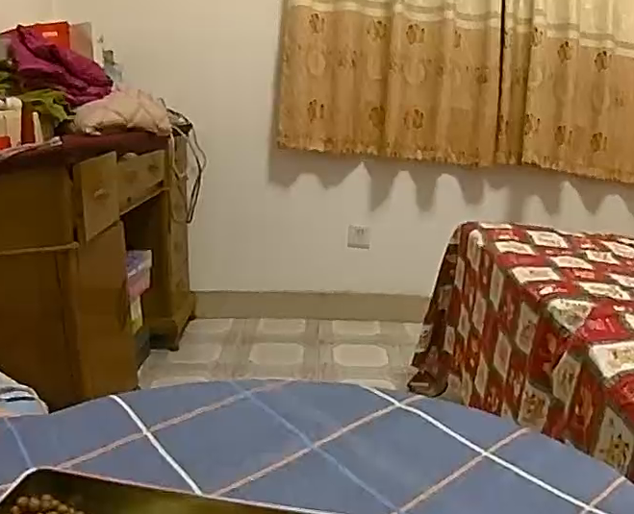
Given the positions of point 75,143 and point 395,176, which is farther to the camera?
point 395,176

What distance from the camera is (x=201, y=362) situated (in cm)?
199.7

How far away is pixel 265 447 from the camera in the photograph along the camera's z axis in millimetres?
407

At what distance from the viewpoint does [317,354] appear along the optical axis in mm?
2090

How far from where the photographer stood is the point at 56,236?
1146mm

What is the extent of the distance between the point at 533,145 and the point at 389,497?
79.46 inches

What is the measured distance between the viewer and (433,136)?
7.182 ft

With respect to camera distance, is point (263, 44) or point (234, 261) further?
point (234, 261)

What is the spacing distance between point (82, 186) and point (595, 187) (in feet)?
6.517

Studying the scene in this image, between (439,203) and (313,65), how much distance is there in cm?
73.0

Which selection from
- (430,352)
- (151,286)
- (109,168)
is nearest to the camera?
(109,168)

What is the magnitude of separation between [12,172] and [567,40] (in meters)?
1.946

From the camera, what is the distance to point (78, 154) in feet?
3.717

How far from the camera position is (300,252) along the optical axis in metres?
2.395

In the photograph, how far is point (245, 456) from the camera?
396 mm

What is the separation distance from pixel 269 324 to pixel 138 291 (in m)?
0.777

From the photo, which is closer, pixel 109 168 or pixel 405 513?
pixel 405 513

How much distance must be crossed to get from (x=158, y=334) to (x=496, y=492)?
6.170 ft

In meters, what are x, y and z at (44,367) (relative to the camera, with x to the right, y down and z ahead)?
(-0.614, 0.220, 1.215)

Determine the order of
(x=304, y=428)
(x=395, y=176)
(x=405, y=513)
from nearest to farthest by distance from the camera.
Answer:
(x=405, y=513), (x=304, y=428), (x=395, y=176)

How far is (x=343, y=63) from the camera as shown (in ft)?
7.030

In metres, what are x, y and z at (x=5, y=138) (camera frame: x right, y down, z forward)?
(-0.690, -0.309, 1.195)

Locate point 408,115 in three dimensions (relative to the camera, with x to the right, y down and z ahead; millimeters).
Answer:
(334, -546, 2177)
